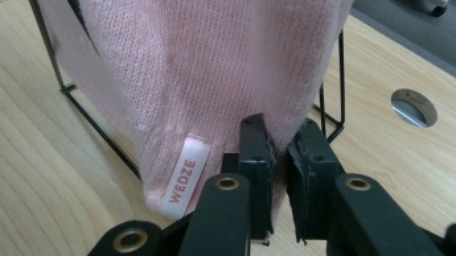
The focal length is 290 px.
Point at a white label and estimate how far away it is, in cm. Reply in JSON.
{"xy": [185, 185], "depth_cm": 14.6}
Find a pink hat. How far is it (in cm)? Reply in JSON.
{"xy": [217, 61], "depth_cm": 11.3}
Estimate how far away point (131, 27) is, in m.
0.105
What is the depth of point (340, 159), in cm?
24.6
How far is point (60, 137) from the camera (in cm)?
21.9
